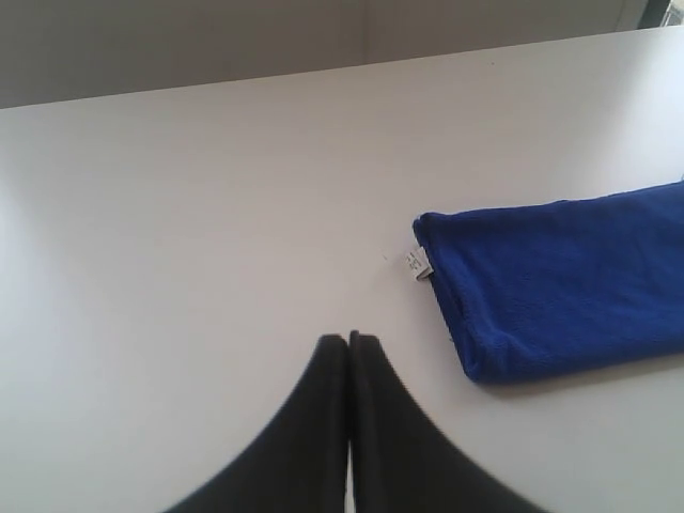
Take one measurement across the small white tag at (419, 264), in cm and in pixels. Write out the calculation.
Physical span ≈ 2.8 cm
Opposite edges: (413, 250), (425, 278)
Apparent span = √((425 - 413)² + (278 - 250)²) = 30 px
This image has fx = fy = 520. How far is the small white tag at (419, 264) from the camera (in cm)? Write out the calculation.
Distance = focal length · physical span / apparent span = 520 · 2.8 / 30 = 48.5 cm
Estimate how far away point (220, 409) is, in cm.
38.0
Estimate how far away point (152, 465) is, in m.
0.354
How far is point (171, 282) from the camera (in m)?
0.466
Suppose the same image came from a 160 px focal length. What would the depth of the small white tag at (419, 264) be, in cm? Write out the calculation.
Distance = focal length · physical span / apparent span = 160 · 2.8 / 30 = 14.9 cm
